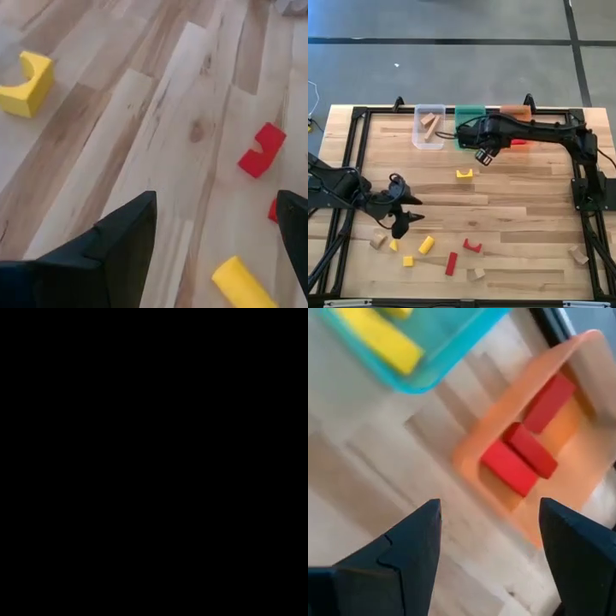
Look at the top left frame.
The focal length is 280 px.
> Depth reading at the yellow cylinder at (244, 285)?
around 9.4 in
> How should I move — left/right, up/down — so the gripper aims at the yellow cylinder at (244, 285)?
1.2 in to the right, 5.1 in down
